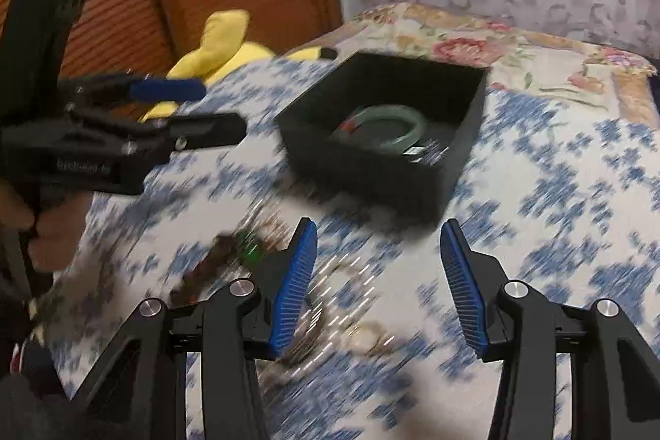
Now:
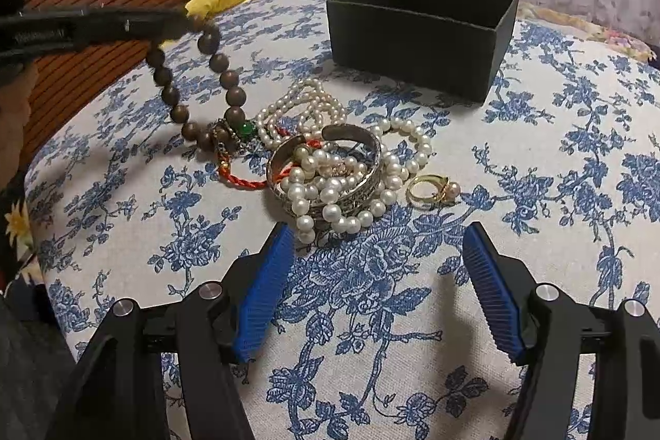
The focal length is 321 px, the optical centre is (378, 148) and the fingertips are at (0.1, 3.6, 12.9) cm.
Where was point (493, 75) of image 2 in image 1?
[451, 187]
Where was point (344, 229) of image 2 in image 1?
[289, 379]
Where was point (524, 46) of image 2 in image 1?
[498, 130]
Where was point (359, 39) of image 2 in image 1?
[310, 158]
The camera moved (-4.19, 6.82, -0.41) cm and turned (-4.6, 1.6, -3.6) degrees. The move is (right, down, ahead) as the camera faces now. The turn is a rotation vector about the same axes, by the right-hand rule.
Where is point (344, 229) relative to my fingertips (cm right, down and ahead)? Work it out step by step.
In image 1: (289, 379)
Lens distortion: too large to triangulate
Estimated depth ≈ 13.6 cm
Right of the camera ≈ -1.5 cm
Down from the camera ≈ 3.6 cm
From the fingertips = (right, down, depth) − fingertips = (-1.5, 3.6, 13.6) − (0.1, 3.6, 12.9) = (-1.6, 0.0, 0.7) cm
Between the fingers? maybe
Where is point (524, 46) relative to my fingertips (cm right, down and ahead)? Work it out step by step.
In image 1: (498, 130)
Lens distortion: too large to triangulate
Estimated depth ≈ 28.2 cm
Right of the camera ≈ 14.5 cm
Down from the camera ≈ -10.0 cm
From the fingertips = (right, down, depth) − fingertips = (14.5, -10.0, 28.2) − (0.1, 3.6, 12.9) = (14.4, -13.6, 15.3) cm
Between the fingers? no
